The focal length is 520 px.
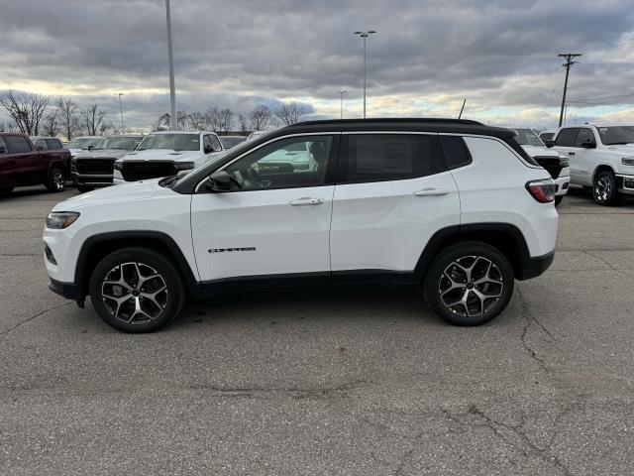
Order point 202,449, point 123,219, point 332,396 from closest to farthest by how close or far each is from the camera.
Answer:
point 202,449, point 332,396, point 123,219

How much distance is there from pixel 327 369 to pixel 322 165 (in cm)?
167

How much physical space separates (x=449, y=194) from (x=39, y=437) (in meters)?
3.37

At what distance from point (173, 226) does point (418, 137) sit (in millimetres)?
2180

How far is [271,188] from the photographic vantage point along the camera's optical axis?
4254mm

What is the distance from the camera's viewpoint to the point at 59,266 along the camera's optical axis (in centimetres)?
427

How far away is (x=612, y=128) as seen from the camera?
12453 mm

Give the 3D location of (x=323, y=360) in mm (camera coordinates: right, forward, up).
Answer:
(49, 3912, -928)

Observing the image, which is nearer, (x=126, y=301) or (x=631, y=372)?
(x=631, y=372)

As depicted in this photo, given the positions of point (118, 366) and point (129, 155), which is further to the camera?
point (129, 155)

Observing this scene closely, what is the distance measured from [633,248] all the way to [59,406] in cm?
779

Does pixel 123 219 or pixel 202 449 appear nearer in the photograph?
pixel 202 449

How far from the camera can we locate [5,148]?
1395 centimetres

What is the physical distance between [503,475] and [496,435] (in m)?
0.36

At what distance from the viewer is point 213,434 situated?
9.74ft

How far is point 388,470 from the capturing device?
8.66 feet

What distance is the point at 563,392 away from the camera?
3.40 m

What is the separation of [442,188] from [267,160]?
1.48m

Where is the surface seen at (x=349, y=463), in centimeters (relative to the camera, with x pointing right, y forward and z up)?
(17, 270, -118)

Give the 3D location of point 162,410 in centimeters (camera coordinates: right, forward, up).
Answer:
(-97, 323, -108)

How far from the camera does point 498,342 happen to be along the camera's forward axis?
13.8 feet

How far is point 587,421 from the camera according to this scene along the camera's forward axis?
3.05m

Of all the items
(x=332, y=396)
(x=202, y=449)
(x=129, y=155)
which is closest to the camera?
(x=202, y=449)
